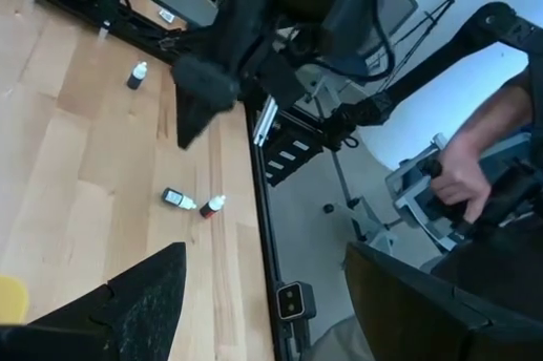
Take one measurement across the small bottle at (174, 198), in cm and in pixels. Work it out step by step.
Actual span: about 5.3 cm
Opposite edges: (162, 193), (195, 207)
Apparent span = sqrt((195 - 162)^2 + (207 - 193)^2) = 36 px
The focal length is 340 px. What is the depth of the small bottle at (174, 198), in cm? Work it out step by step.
Depth = focal length * actual span / apparent span = 340 * 5.3 / 36 = 50.1 cm
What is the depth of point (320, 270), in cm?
187.4
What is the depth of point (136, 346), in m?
0.062
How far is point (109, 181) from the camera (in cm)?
43.4
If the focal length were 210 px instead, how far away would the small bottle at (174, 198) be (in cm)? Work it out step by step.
Depth = focal length * actual span / apparent span = 210 * 5.3 / 36 = 30.9 cm
